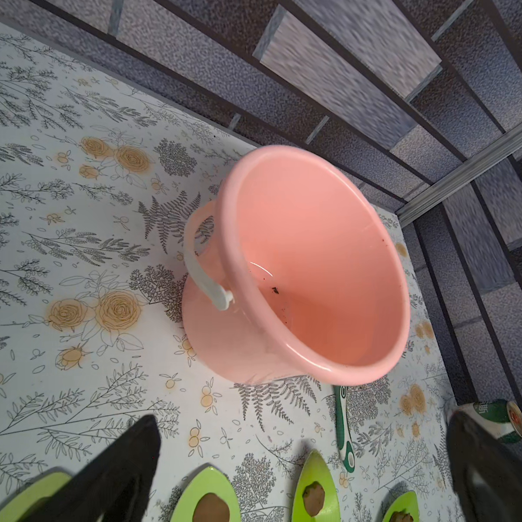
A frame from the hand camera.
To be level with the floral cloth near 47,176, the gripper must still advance 25.5cm.
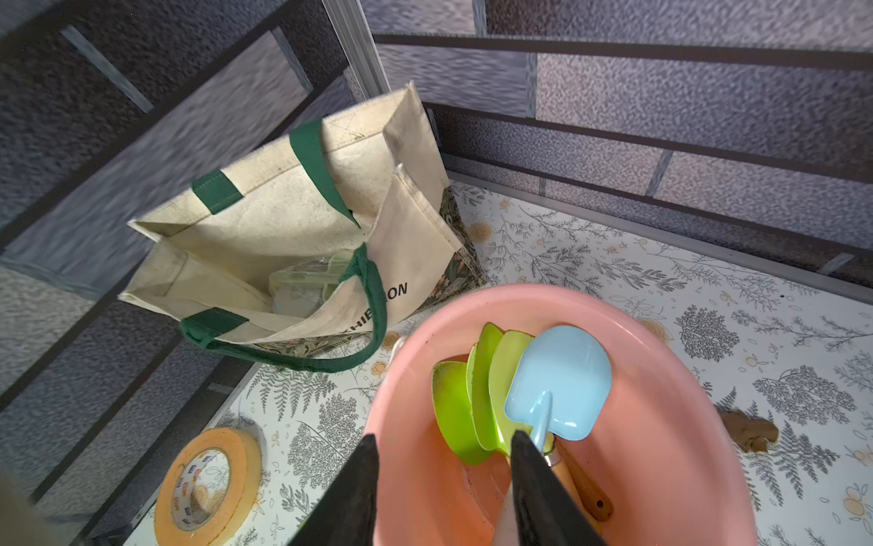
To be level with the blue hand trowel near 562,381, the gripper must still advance 10.9cm.
